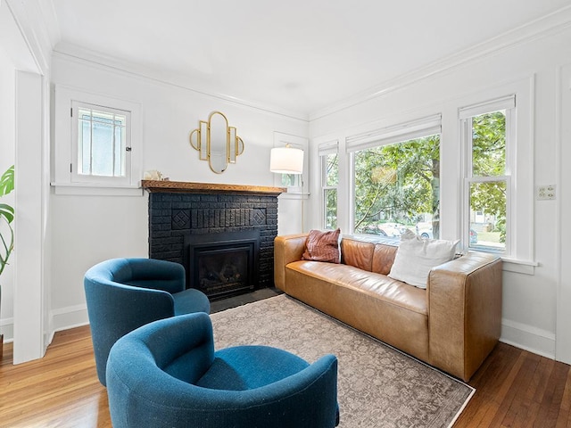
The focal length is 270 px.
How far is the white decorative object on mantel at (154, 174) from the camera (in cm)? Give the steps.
Opposite edges: (143, 176), (169, 178)
Real span ≈ 27.0 cm
Span in the image = sqrt((169 - 143)^2 + (178 - 176)^2) = 26 px
Distance = focal length * real span / span in the image = 270 * 27.0 / 26 = 280.4 cm
